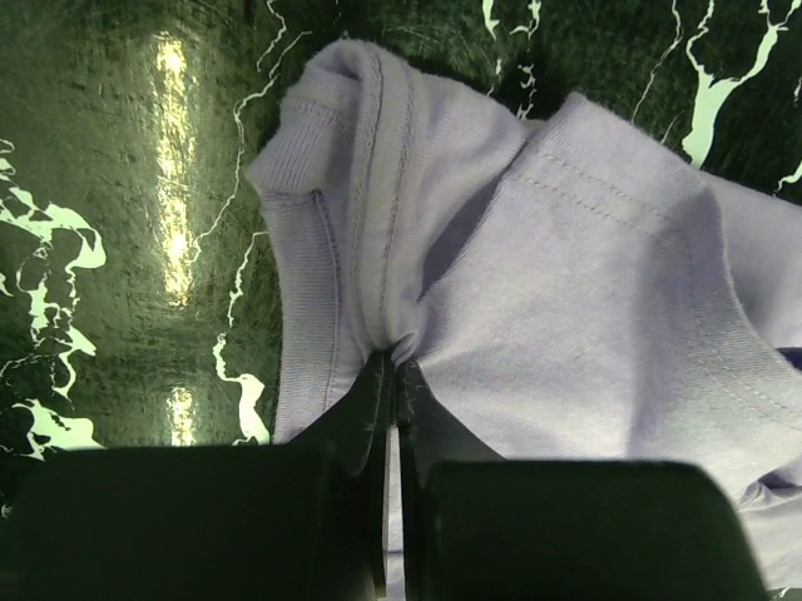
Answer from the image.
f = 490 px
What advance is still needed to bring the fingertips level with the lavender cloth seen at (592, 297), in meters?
0.011 m
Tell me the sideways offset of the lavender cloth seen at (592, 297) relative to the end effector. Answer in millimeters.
56 mm right
